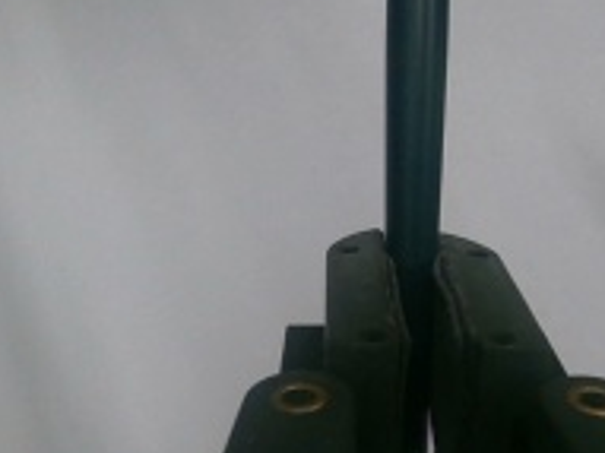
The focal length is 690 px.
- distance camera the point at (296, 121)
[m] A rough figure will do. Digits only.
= 0.24
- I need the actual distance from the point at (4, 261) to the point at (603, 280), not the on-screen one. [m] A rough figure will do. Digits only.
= 0.19
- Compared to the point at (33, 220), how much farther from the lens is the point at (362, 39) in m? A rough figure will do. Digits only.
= 0.07
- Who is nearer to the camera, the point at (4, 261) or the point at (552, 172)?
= point at (4, 261)
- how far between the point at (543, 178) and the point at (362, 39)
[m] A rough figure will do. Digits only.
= 0.09
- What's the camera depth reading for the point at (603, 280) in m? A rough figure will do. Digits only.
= 0.23
